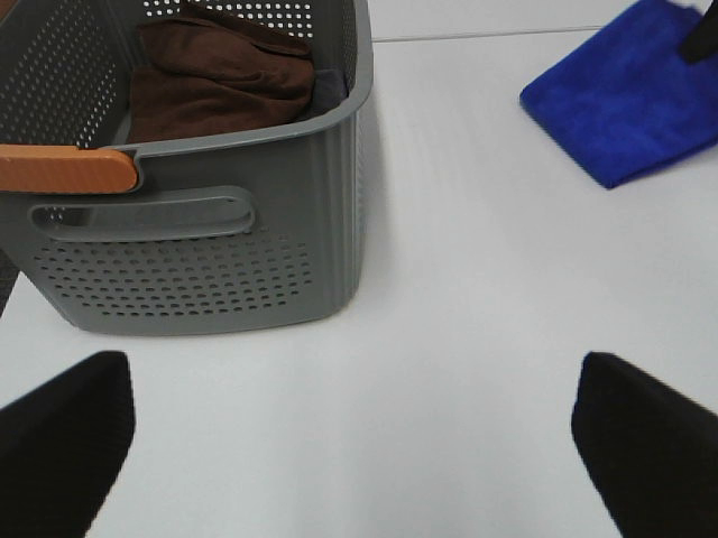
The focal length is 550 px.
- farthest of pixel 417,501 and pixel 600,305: Pixel 600,305.
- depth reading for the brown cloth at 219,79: 57 centimetres.
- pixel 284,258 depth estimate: 35 centimetres.
